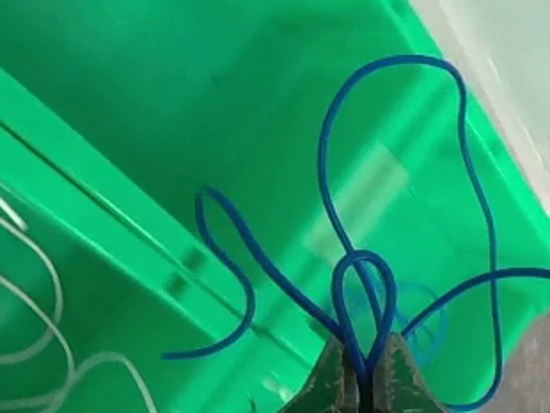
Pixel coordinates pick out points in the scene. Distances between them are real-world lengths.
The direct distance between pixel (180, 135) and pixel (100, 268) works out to 6.1 cm.
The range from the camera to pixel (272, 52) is 30.3 cm.
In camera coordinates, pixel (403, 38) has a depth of 24.5 cm.
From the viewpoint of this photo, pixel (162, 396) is 22.4 cm away.
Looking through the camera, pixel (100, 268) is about 27.7 cm away.
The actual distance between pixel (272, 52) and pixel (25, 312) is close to 14.2 cm.
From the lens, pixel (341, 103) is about 26.3 cm away.
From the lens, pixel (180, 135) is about 29.1 cm away.
